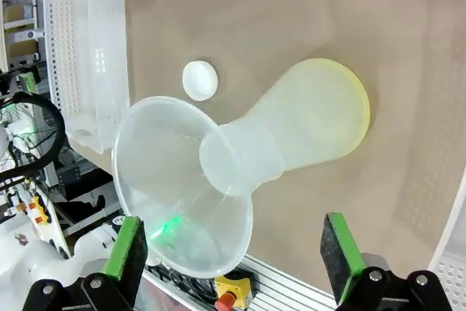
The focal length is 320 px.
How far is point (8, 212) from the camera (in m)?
3.06
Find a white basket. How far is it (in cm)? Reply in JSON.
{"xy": [76, 30], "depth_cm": 59.4}
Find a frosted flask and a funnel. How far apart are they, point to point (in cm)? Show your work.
Frosted flask: at (269, 140), depth ≈ 19.8 cm
Funnel: at (197, 226), depth ≈ 18.6 cm
Offset across the image ≈ 6.8 cm
Depth offset = 19.8 - 18.6 = 1.2 cm
Distance = √(offset across the image² + depth offset²) = √(6.8² + 1.2²) = 6.9 cm
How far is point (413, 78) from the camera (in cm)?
25.6
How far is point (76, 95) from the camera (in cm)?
64.2
